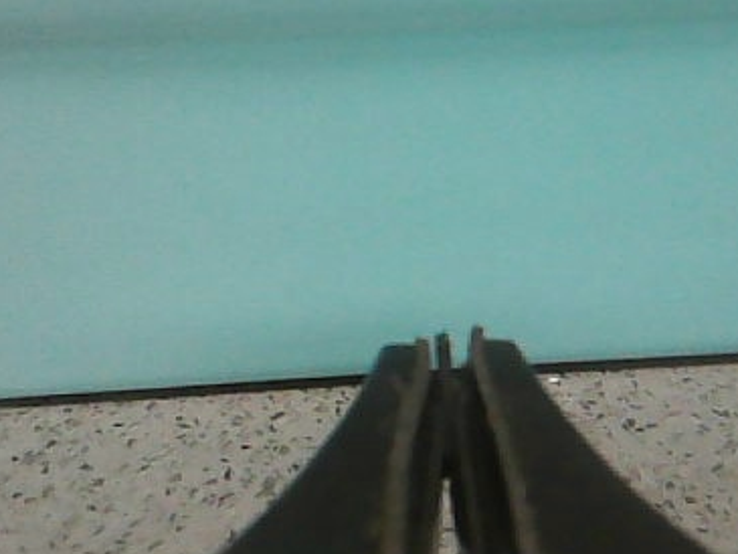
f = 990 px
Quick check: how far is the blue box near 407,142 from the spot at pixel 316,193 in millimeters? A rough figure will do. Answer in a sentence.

Going straight from the blue box near 407,142 to the spot at pixel 316,193 covers 22 millimeters.

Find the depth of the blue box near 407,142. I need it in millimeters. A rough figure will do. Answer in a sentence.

In this image, the depth of the blue box near 407,142 is roughly 194 millimeters.

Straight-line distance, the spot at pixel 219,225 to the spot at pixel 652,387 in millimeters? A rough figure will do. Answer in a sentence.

Measured in 3D, the distance from the spot at pixel 219,225 to the spot at pixel 652,387 is 104 millimeters.

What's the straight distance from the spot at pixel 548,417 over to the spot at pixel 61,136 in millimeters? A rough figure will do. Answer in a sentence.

The actual distance between the spot at pixel 548,417 and the spot at pixel 61,136 is close to 127 millimeters.

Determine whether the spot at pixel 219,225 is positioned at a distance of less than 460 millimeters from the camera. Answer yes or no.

yes

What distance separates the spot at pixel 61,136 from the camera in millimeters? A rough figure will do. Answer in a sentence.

The picture puts the spot at pixel 61,136 at a depth of 193 millimeters.

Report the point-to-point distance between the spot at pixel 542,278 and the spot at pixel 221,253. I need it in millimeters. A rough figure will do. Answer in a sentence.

As the crow flies, the spot at pixel 542,278 to the spot at pixel 221,253 is 69 millimeters.

